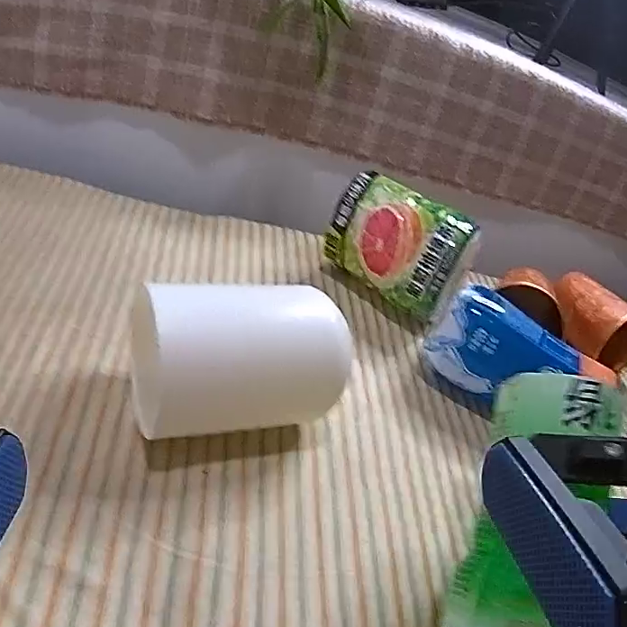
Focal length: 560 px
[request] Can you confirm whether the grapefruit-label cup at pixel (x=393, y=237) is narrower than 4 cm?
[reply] Nope
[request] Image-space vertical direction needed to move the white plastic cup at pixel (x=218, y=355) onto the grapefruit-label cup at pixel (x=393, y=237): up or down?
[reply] Up
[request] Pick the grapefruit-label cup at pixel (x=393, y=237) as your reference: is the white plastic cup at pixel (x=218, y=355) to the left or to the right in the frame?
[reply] Left
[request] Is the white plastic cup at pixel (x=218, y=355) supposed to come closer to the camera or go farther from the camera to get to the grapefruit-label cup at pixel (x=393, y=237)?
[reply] Farther
